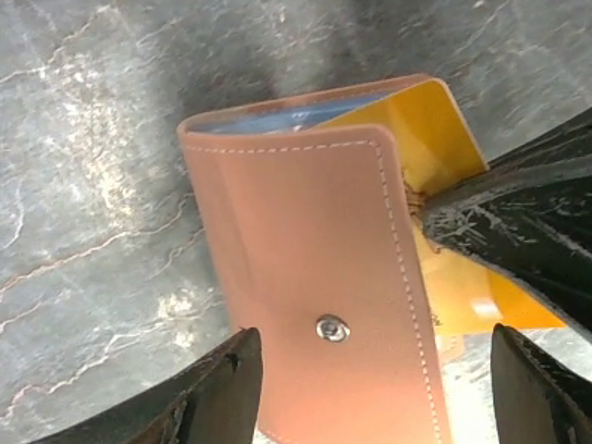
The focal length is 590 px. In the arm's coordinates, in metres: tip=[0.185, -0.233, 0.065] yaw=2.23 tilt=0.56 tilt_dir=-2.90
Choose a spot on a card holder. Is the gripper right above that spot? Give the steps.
Card holder: pixel (326, 301)
Going straight down, the gripper lands at: (373, 343)
Gap right in the image ≈ -0.011 m
Gap up in the image ≈ 0.011 m
Image right, in the arm's axes = (cos(yaw), sin(yaw)) = (cos(2.23), sin(2.23)) = (-0.612, 0.790)
Image up, in the arm's axes = (-sin(yaw), cos(yaw)) = (-0.790, -0.612)
Move = gap right × image right + gap up × image up = -0.011 × (-0.612, 0.790) + 0.011 × (-0.790, -0.612) = (-0.002, -0.015) m
Target = tip + move = (0.185, -0.233) + (-0.002, -0.015) = (0.183, -0.248) m
Length of the move = √((-0.002)² + (-0.015)²) = 0.015 m
Lined up (within 0.02 m)? 0.015 < 0.02, so yes
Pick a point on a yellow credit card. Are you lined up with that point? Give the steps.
Yellow credit card: pixel (437, 163)
Going straight down, the gripper lands at: (373, 343)
Gap right in the image ≈ 0.021 m
Gap up in the image ≈ 0.043 m
Image right, in the arm's axes = (cos(yaw), sin(yaw)) = (cos(2.23), sin(2.23)) = (-0.612, 0.790)
Image up, in the arm's axes = (-sin(yaw), cos(yaw)) = (-0.790, -0.612)
Move = gap right × image right + gap up × image up = 0.021 × (-0.612, 0.790) + 0.043 × (-0.790, -0.612) = (-0.047, -0.010) m
Target = tip + move = (0.185, -0.233) + (-0.047, -0.010) = (0.138, -0.243) m
Length of the move = √((-0.047)² + (-0.010)²) = 0.048 m
Lined up (within 0.02 m)? 0.048 ≥ 0.02, so no
